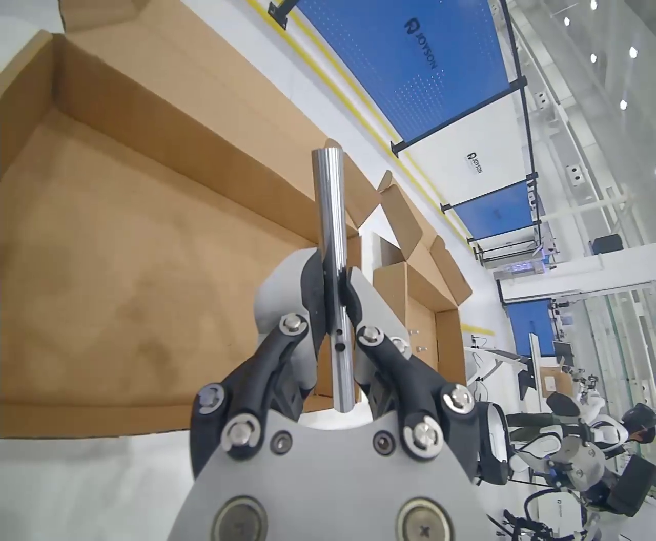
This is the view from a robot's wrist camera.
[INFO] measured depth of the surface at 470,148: 2.5 meters
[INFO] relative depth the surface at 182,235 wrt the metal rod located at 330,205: 0.1 meters
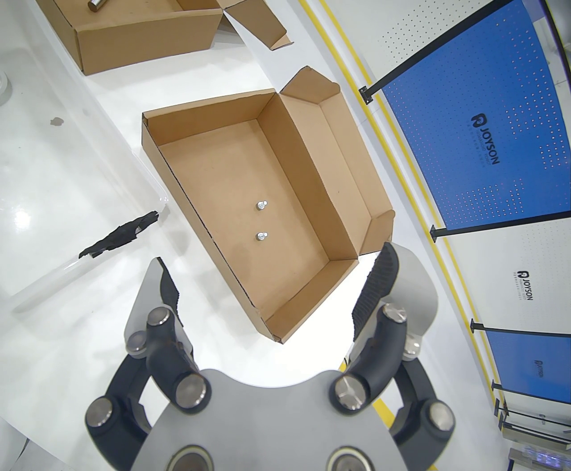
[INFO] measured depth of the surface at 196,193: 0.3 meters
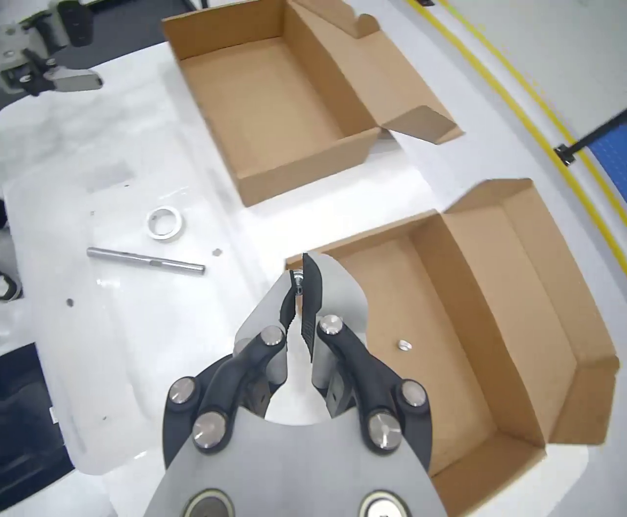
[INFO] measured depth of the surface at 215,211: 0.3 meters
